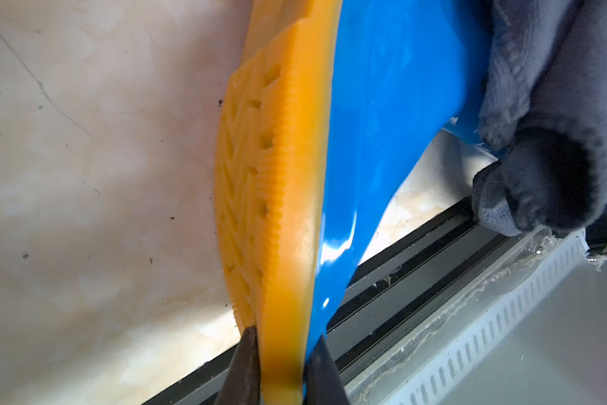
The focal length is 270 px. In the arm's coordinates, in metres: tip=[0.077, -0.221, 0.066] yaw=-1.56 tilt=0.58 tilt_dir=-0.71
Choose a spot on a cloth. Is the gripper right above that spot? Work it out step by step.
Cloth: pixel (568, 114)
Going straight down, the gripper lands at: (276, 347)
Offset right in the picture ≈ 0.134 m
Offset up in the picture ≈ 0.084 m
Picture right, in the arm's axes = (cos(yaw), sin(yaw)) = (cos(-1.56), sin(-1.56)) = (0.011, -1.000)
Picture up, in the arm's axes = (-sin(yaw), cos(yaw)) = (1.000, 0.011)
Move = offset right × picture right + offset up × picture up = 0.134 × (0.011, -1.000) + 0.084 × (1.000, 0.011) = (0.085, -0.133) m
Goal = tip + move = (0.077, -0.221) + (0.085, -0.133) = (0.162, -0.354) m
Distance to move = √(0.085² + (-0.133)²) = 0.158 m
Lined up (within 0.02 m)? 0.158 ≥ 0.02, so no
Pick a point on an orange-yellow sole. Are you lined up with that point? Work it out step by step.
Orange-yellow sole: pixel (274, 119)
Going straight down, the gripper lands at: (276, 347)
Offset right in the picture ≈ -0.010 m
Offset up in the picture ≈ 0.069 m
Picture right, in the arm's axes = (cos(yaw), sin(yaw)) = (cos(-1.56), sin(-1.56)) = (0.011, -1.000)
Picture up, in the arm's axes = (-sin(yaw), cos(yaw)) = (1.000, 0.011)
Move = offset right × picture right + offset up × picture up = -0.010 × (0.011, -1.000) + 0.069 × (1.000, 0.011) = (0.069, 0.011) m
Goal = tip + move = (0.077, -0.221) + (0.069, 0.011) = (0.146, -0.210) m
Distance to move = √(0.069² + 0.011²) = 0.070 m
Lined up (within 0.02 m)? 0.070 ≥ 0.02, so no
